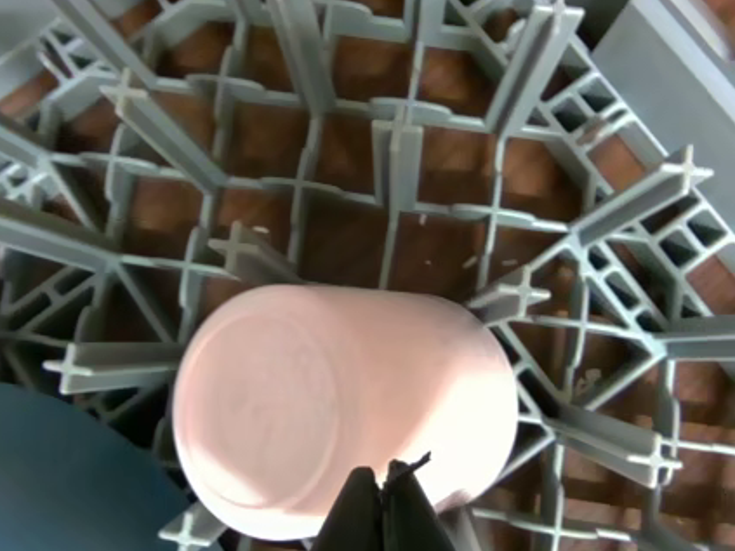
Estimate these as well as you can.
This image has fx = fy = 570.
Question: How far is the pink cup beyond where the jaws currently end, along the gripper axis in millimeters?
Answer: 25

Question: The gripper should point straight at the pink cup. How far must it move in each in-plane direction in millimeters? Positive means left and down.
Answer: (5, -11)

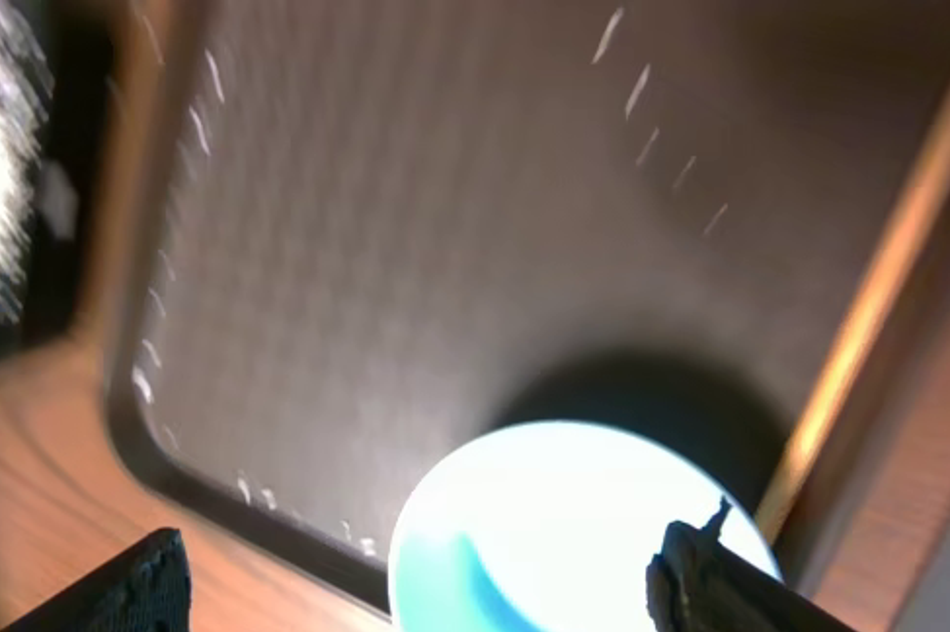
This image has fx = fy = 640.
Question: How far is the black tray located at (490, 227) beyond where the jaws currently end, along the gripper axis in millimeters?
Answer: 165

Question: The gripper should point straight at the black tray located at (490, 227). How far must it move in each in-plane direction in millimeters? Positive means left and down.
Answer: (-29, -13)

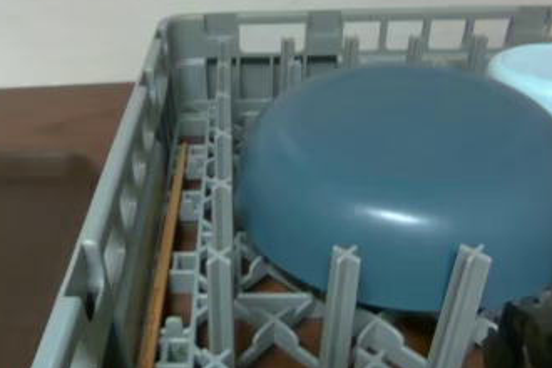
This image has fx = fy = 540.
Question: How far is the bowl located at (408, 163) beyond where the jaws currently end, along the gripper axis in millimeters?
Answer: 171

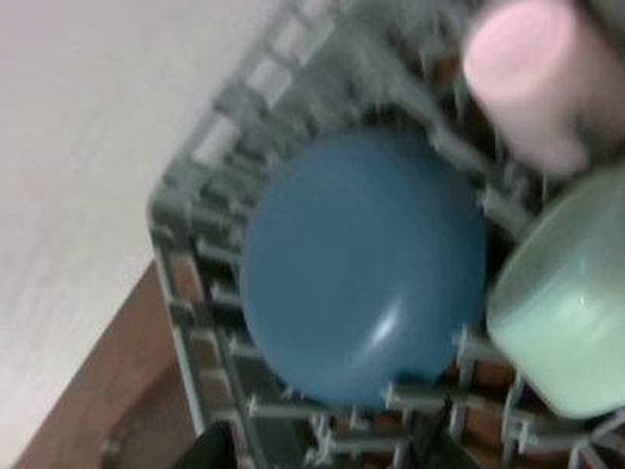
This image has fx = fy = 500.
Question: How far is the pink cup beyond where the jaws currently end, along the gripper axis in millimeters?
Answer: 182

